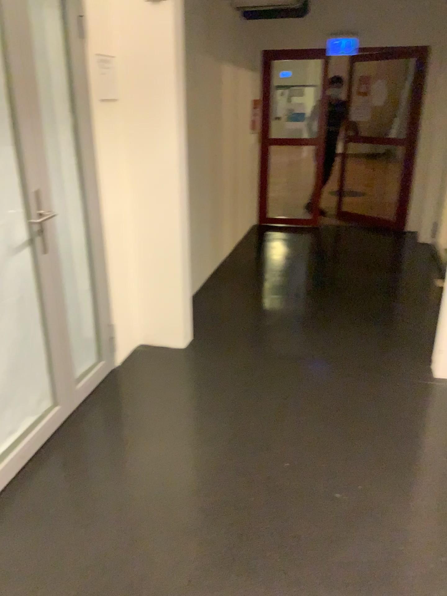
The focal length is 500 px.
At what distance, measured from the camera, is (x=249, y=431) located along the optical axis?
2.40 m

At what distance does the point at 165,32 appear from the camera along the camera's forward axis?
272 cm

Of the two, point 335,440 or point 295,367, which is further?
point 295,367

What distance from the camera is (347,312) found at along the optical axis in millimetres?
3797

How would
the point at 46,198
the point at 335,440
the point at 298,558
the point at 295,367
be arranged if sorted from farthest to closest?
the point at 295,367 → the point at 335,440 → the point at 46,198 → the point at 298,558

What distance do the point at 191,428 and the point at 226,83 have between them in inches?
122

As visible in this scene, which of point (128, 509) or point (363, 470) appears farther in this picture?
point (363, 470)

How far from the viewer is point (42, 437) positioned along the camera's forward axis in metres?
2.28

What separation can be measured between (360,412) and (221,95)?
2.99 m

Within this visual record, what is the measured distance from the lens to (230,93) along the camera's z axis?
14.6 feet

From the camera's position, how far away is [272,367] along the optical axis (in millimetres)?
2965

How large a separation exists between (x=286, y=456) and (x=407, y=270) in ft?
10.1

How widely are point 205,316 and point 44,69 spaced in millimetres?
1961

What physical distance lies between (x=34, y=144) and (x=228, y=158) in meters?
2.74

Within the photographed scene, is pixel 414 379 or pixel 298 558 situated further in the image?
pixel 414 379

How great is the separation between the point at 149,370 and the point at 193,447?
0.76 metres

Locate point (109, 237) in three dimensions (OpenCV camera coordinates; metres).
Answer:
(-0.63, -0.30, 2.77)

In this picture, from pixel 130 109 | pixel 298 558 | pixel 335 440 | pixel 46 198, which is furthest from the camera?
pixel 130 109

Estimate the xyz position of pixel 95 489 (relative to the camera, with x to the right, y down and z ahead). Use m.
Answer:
(-0.52, 0.81, 2.05)

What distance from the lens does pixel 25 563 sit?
1723mm

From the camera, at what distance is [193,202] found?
10.2 feet

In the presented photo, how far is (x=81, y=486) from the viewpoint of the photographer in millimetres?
2059

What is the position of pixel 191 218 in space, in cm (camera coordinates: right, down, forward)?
(-19, -44, 303)
